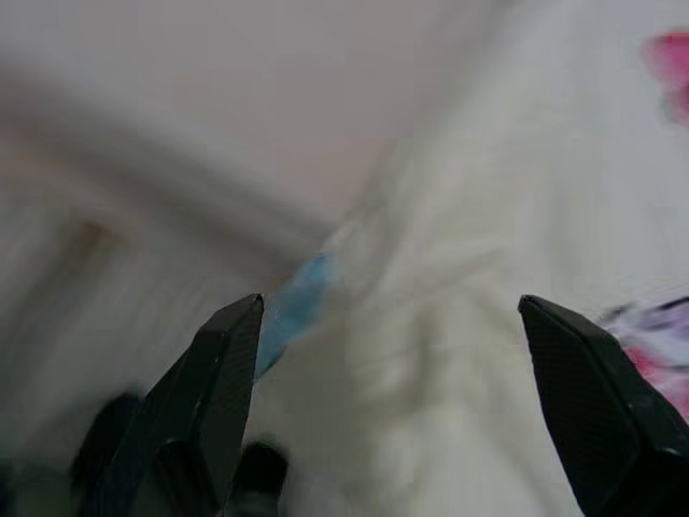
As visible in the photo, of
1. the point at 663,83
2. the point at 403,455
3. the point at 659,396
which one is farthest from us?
the point at 663,83

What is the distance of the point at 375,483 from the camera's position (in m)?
0.186

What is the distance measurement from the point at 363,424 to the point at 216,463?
4.77 inches

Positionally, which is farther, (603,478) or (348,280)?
(348,280)

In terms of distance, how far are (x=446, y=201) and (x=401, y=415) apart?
95mm

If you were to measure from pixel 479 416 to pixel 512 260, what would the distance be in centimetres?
6.7

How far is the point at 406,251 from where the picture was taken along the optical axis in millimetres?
193

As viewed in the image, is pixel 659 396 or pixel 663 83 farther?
pixel 663 83

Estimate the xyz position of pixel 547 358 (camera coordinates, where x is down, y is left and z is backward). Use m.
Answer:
(0.023, -0.046, -0.099)

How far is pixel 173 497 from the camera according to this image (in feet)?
0.221

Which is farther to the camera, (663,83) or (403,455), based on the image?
(663,83)

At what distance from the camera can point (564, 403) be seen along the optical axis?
90mm

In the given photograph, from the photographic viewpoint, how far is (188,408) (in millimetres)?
69

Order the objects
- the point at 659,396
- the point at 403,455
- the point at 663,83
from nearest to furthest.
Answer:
the point at 659,396
the point at 403,455
the point at 663,83

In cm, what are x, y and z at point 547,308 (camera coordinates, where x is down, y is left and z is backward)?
(1.3, -4.7, -10.1)

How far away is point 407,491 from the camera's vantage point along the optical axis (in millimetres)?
185

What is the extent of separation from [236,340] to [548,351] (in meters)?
0.068

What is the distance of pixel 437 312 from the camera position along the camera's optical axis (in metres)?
0.189

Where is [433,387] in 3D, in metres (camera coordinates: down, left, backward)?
(0.056, -0.038, -0.186)

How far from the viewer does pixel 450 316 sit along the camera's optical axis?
18.8 centimetres

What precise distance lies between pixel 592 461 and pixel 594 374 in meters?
0.015

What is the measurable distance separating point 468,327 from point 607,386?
0.112m

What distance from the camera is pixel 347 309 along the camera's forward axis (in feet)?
0.633
